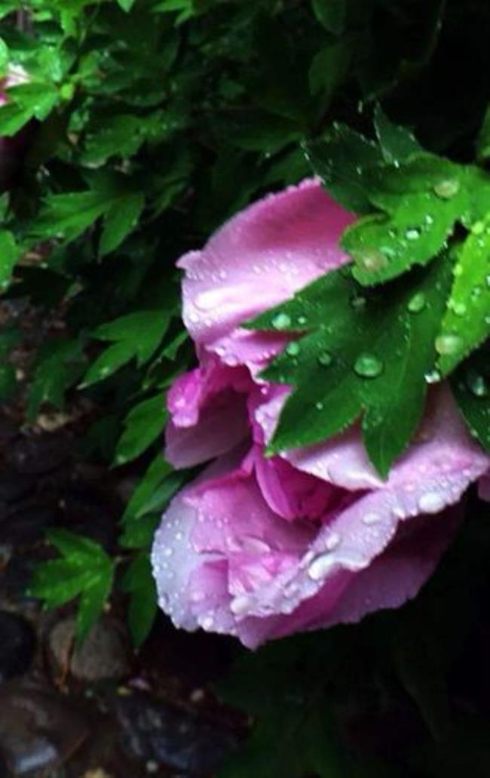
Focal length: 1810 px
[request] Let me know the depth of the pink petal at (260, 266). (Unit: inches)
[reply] 25.5 inches
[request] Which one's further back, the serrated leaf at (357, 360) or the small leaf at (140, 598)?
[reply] the small leaf
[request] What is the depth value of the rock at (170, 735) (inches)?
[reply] 43.5 inches
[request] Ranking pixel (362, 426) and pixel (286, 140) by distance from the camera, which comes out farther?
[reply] pixel (286, 140)
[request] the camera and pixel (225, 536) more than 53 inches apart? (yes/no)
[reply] no
